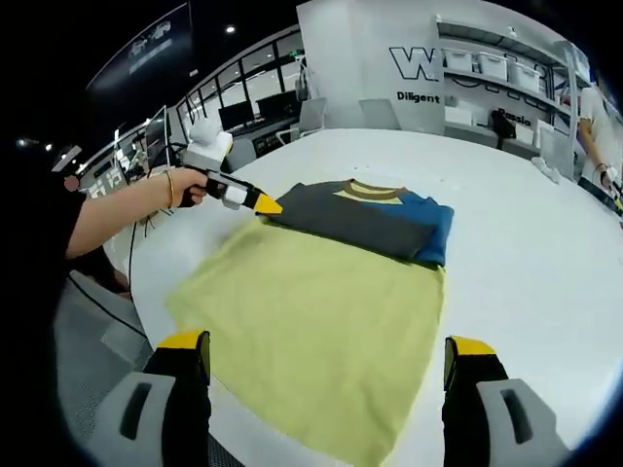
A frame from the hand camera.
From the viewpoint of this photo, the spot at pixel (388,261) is 26.2 cm away.
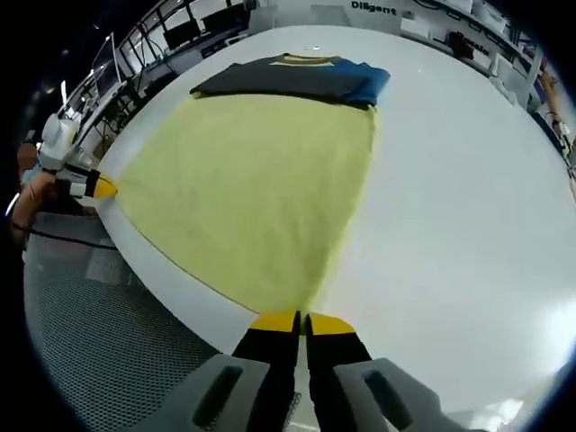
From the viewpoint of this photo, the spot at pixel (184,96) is 29.3 cm away.
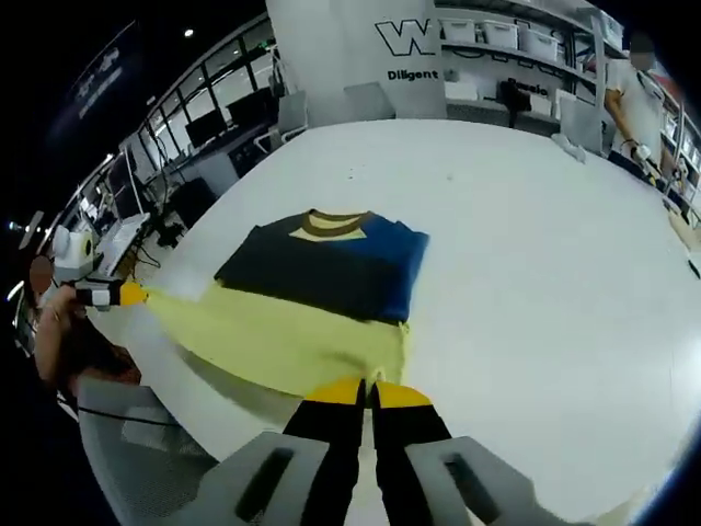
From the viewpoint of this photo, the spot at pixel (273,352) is 24.5 cm away.
